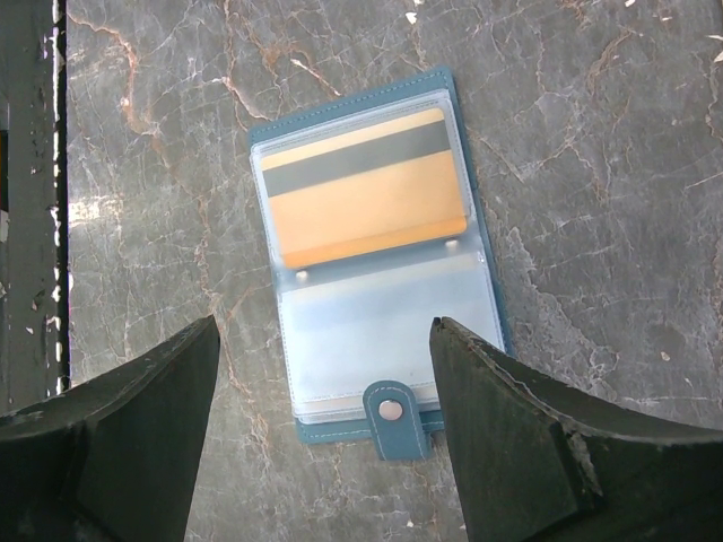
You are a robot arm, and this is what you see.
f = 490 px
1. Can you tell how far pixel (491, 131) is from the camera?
Approximately 0.222m.
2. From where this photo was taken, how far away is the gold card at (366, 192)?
Approximately 0.217m.
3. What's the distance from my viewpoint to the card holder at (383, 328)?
Approximately 0.214m.
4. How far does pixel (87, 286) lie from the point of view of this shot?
Approximately 0.270m.
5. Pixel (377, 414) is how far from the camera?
Approximately 0.198m.
